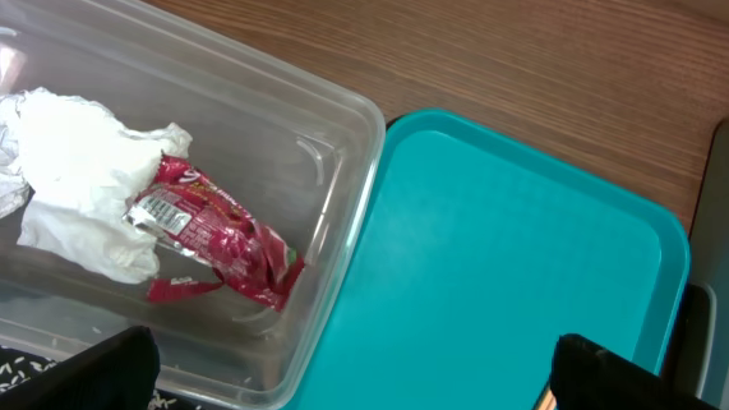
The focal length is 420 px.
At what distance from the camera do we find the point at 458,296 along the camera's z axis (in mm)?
349

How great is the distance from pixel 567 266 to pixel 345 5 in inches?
11.60

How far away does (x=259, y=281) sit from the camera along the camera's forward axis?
0.29m

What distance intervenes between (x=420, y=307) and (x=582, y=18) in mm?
302

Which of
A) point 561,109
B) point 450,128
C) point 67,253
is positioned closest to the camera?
point 67,253

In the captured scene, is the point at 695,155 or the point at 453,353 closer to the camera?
the point at 453,353

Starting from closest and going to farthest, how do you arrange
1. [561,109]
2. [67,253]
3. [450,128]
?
1. [67,253]
2. [450,128]
3. [561,109]

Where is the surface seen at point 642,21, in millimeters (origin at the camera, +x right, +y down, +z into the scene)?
(264, -174, 394)

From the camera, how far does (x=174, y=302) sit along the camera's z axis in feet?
1.00

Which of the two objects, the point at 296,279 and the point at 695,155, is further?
the point at 695,155

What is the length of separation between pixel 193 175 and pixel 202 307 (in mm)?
114

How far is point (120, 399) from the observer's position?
0.267 feet

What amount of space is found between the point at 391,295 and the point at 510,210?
0.13m

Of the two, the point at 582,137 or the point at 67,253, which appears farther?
the point at 582,137

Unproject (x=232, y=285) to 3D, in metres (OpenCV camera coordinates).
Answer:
(-0.091, 0.055, 0.284)

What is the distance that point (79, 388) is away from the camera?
0.227 feet

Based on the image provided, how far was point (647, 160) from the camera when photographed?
1.277 ft

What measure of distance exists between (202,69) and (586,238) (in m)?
0.35

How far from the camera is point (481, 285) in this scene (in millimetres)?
353

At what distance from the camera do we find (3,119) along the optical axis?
257 millimetres

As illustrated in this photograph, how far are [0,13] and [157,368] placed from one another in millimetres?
335

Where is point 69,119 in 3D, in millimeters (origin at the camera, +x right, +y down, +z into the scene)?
(-190, -55, 260)

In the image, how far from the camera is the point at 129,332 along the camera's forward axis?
0.283ft
